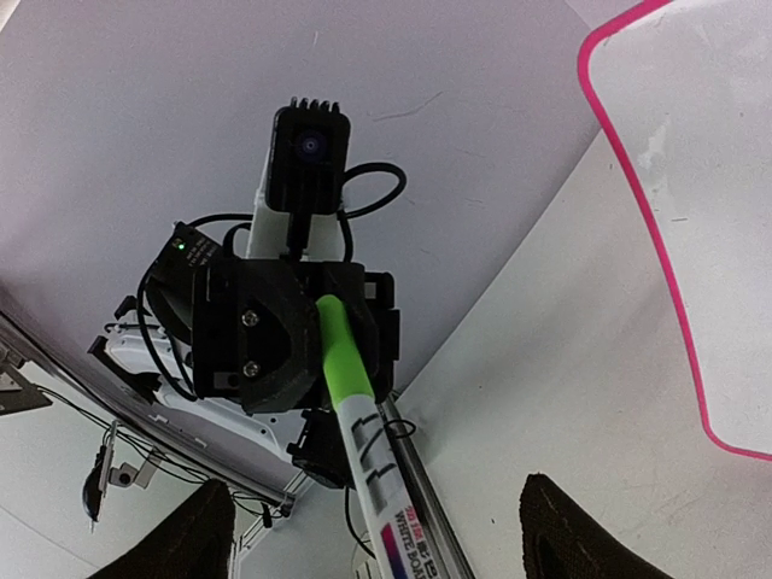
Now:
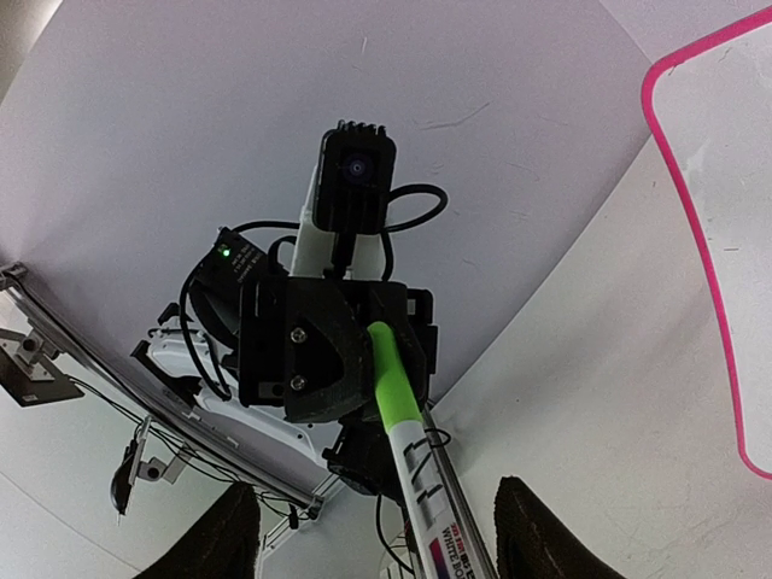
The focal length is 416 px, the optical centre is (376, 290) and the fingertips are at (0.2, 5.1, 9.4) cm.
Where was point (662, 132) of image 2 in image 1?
[601, 104]
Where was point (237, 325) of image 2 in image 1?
[191, 315]
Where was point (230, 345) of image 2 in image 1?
[188, 341]
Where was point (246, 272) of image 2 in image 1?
[201, 265]
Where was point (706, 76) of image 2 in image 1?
[645, 45]
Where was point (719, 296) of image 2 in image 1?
[670, 266]
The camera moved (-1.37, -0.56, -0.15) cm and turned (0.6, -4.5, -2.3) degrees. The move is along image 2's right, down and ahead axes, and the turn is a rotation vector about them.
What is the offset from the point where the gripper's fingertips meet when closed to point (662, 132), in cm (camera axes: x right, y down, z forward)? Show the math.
Same point in image 1: (601, 104)
Lens distortion: too large to triangulate
Estimated depth ≈ 15.6 cm
Right of the camera ≈ 13.7 cm
Down from the camera ≈ -7.6 cm
Offset = (right, down, depth) - fingertips = (13.7, -7.6, 15.6) - (0.2, 5.1, 9.4) = (13.5, -12.7, 6.2) cm
Between the fingers? no
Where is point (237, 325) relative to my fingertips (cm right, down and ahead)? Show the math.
Same point in image 1: (191, 315)
Lens distortion: too large to triangulate
Estimated depth ≈ 26.6 cm
Right of the camera ≈ -9.3 cm
Down from the camera ≈ 2.3 cm
Offset = (right, down, depth) - fingertips = (-9.3, 2.3, 26.6) - (0.2, 5.1, 9.4) = (-9.5, -2.8, 17.2) cm
Between the fingers? no
